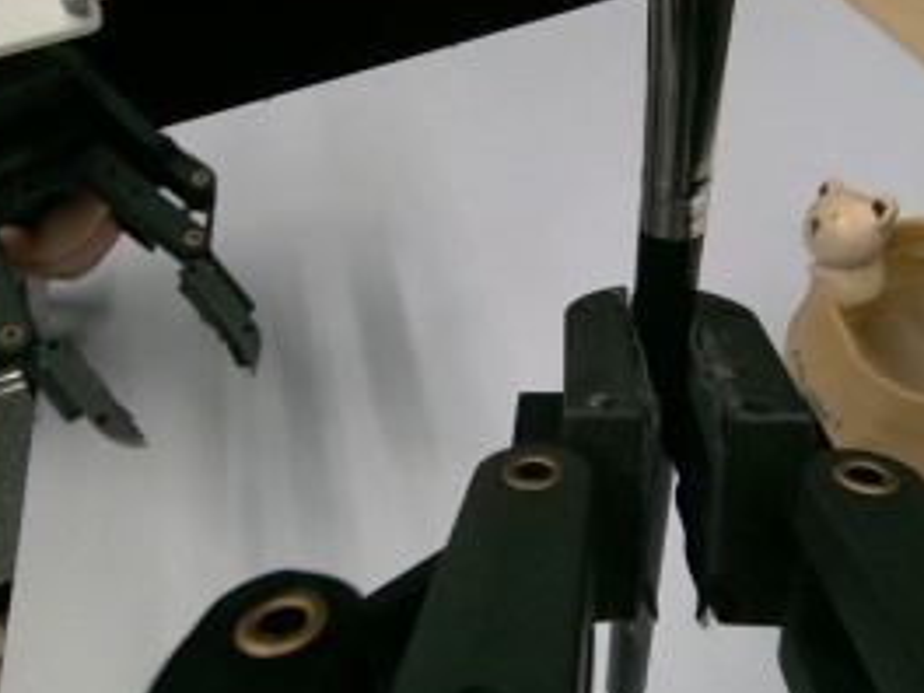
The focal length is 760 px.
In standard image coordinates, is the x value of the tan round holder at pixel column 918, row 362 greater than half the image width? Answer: yes
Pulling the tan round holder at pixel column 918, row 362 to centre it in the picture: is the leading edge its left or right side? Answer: left
